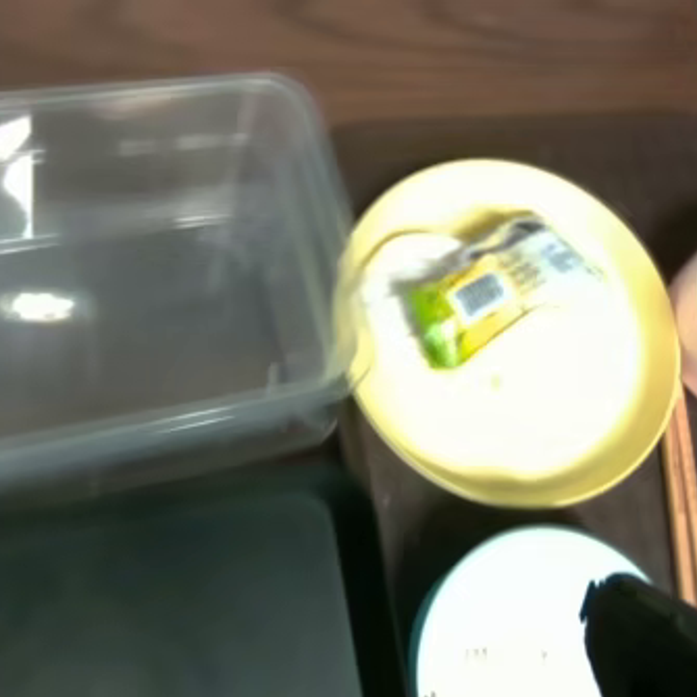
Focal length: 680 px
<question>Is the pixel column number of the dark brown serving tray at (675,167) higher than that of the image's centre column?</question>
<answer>Yes</answer>
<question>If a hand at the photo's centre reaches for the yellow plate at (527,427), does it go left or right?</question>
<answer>Right</answer>
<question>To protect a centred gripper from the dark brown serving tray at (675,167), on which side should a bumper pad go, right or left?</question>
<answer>Right</answer>
